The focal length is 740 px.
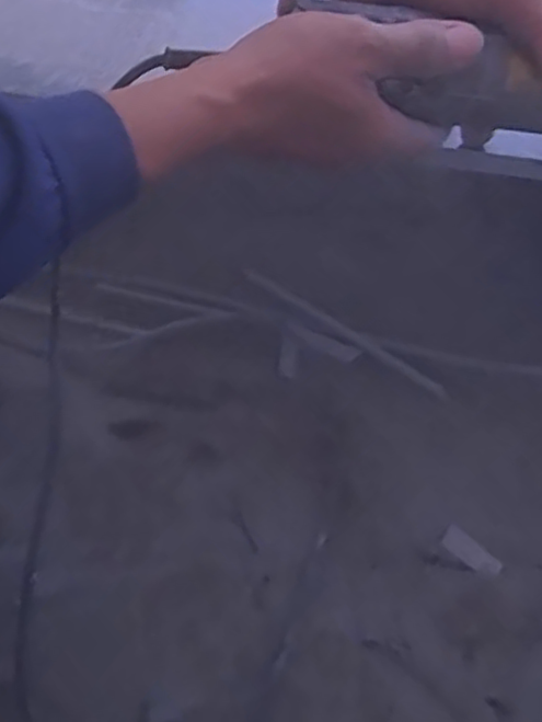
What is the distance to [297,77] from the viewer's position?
33.2 cm

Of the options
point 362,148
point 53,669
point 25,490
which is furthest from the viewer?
point 25,490

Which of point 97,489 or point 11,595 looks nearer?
point 11,595

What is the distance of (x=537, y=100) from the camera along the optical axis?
40.0 centimetres

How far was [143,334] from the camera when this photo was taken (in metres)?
0.643

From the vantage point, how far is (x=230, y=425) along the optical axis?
62.4 cm

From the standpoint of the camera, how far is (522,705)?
1.742 ft

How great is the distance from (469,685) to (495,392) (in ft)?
0.721

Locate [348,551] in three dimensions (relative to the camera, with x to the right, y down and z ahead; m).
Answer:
(0.052, 0.132, 0.571)

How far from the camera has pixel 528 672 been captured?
0.541m

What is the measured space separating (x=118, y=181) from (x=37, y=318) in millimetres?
385

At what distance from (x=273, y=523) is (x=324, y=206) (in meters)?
0.334

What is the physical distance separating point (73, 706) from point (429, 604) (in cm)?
24.3

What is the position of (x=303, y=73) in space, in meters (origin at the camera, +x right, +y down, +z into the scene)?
(0.016, -0.134, 0.334)

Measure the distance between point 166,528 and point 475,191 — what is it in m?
0.440

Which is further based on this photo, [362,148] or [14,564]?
[14,564]

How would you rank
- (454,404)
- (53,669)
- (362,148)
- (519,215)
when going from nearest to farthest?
(362,148), (53,669), (454,404), (519,215)

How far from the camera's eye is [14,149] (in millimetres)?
275

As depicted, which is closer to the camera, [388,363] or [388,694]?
[388,694]

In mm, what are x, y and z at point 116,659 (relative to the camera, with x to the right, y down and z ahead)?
(-102, 189, 508)

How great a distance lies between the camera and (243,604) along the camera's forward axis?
546 millimetres

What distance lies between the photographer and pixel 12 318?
2.122ft

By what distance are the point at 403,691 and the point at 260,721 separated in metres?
0.092
